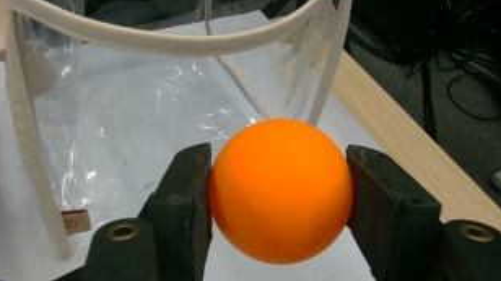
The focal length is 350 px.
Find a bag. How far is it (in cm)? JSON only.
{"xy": [160, 51], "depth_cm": 14.9}
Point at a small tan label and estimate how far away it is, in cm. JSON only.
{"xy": [77, 218], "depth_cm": 26.3}
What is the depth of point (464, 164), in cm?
129.4
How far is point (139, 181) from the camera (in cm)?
34.2
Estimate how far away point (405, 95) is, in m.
1.475
